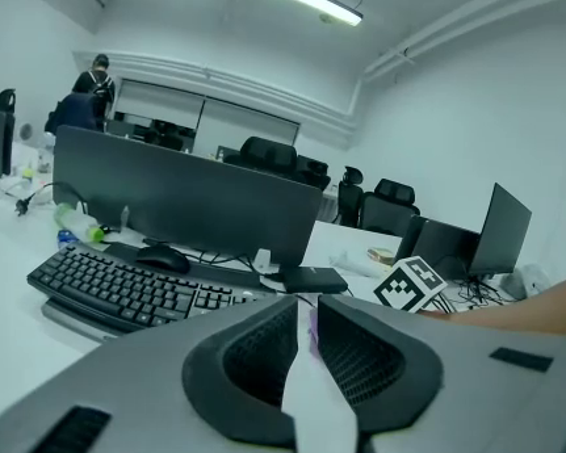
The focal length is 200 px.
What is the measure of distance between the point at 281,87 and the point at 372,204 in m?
2.164

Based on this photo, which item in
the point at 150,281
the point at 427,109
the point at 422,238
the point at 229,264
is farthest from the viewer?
the point at 427,109

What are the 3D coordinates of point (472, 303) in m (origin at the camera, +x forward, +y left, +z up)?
(0.554, -0.711, -0.333)

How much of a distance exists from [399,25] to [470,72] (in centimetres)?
128.3

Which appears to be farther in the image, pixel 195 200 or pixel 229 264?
pixel 229 264

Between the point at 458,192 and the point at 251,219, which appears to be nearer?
the point at 251,219

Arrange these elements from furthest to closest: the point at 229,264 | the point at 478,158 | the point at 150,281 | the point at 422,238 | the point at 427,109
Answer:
the point at 427,109 → the point at 478,158 → the point at 422,238 → the point at 229,264 → the point at 150,281

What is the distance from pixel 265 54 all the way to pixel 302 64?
2.116 ft

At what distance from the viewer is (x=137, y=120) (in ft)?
9.765

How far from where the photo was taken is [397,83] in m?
2.176

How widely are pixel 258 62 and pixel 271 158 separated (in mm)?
2689

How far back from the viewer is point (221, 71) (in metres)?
2.276

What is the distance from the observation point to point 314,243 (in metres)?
0.848

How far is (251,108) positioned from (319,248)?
3.278 m

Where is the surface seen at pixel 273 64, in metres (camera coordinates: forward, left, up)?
(2.642, 0.231, 2.631)

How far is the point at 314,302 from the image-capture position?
1.549ft

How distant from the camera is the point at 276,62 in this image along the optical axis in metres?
2.623

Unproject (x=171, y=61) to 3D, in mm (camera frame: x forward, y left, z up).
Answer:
(2148, 1722, 2307)

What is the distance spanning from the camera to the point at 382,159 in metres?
2.410

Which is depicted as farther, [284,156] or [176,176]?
[284,156]

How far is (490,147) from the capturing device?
3.213 feet

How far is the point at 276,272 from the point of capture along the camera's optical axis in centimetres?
55.1

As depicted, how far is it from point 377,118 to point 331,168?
1.253m
